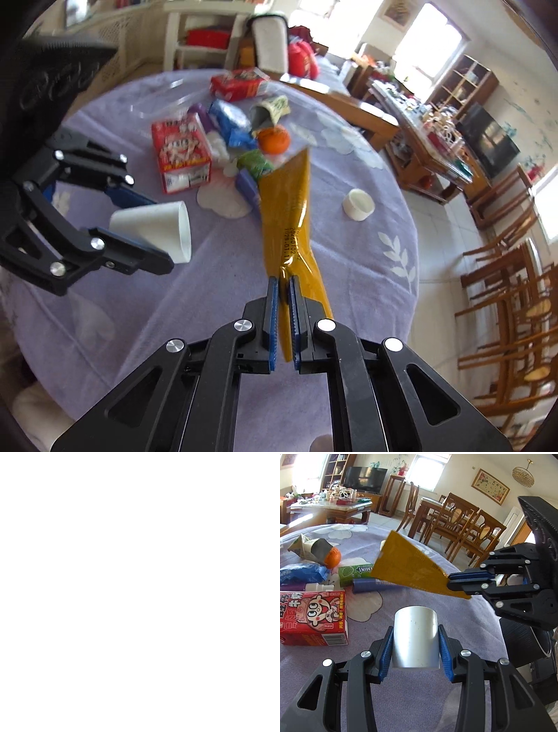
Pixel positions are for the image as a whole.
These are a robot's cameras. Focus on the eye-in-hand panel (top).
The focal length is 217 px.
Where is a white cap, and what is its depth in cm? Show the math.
Location: (359, 205)
Edge pixels: (346, 193), (369, 216)
Apparent size = √((369 − 346)² + (216 − 193)²) = 33 px
Actual size ≈ 3.2 cm
Distance from the camera = focal length × actual size ÷ apparent size = 217 × 3.2 ÷ 33 = 21.0 cm
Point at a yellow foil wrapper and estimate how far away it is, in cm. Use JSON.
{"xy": [288, 216], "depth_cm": 12.1}
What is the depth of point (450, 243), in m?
1.476
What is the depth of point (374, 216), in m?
0.219
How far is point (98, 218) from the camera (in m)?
0.131
